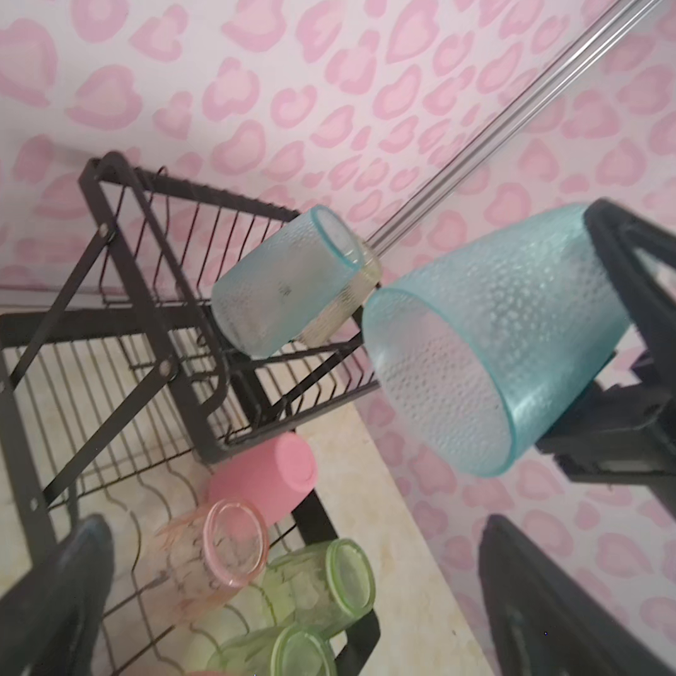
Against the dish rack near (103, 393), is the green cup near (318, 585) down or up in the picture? down
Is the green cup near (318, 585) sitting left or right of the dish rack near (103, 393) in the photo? right
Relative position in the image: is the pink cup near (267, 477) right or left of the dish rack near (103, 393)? right
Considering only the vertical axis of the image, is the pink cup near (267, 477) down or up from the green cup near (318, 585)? up
